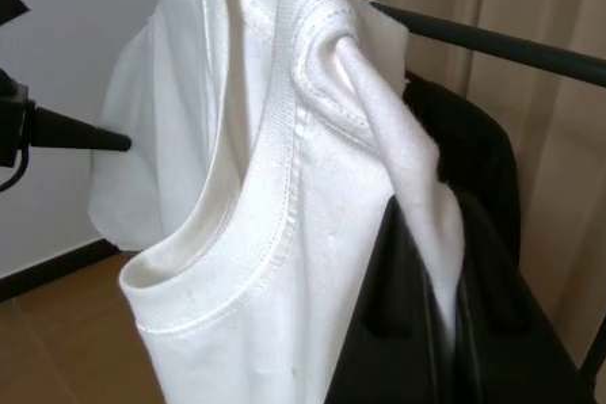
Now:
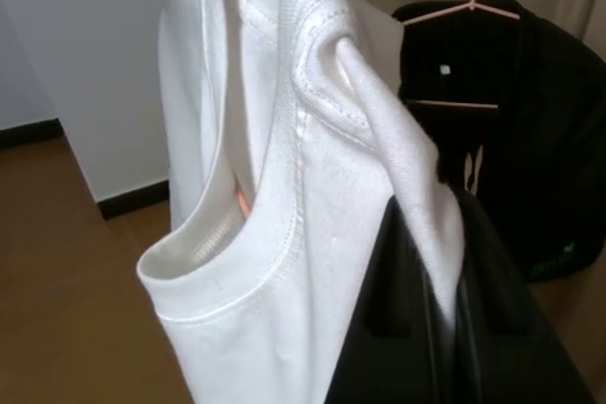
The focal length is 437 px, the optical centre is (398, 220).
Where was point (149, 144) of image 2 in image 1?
[43, 216]
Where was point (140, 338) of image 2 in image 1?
out of view
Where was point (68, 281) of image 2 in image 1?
out of view
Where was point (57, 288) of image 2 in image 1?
out of view
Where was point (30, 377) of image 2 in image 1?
out of view
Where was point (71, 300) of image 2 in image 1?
out of view
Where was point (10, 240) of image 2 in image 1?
out of view
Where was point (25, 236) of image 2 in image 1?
out of view
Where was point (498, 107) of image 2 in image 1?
hidden
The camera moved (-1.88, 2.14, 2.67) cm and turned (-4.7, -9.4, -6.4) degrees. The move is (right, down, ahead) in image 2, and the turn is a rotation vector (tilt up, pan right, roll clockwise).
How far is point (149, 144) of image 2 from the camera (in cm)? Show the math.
In image 1: (43, 216)
Lens distortion: too large to triangulate
Depth by eye ≈ 163.5 cm
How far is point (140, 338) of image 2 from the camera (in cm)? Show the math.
In image 1: out of view, so can't triangulate
Depth by eye ≈ 134.2 cm
